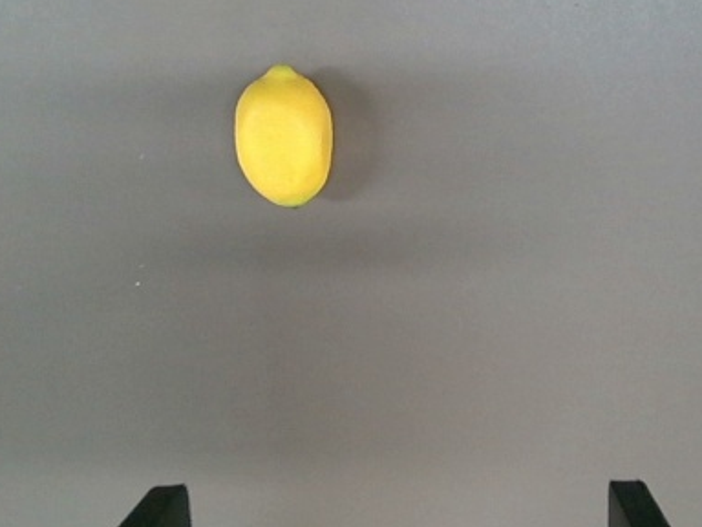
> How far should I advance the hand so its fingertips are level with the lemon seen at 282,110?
0.288 m.
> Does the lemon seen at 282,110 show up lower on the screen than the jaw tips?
No.
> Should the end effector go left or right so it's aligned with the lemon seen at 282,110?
Left.
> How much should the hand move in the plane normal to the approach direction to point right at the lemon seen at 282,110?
0.088 m to the left / 0.105 m up.
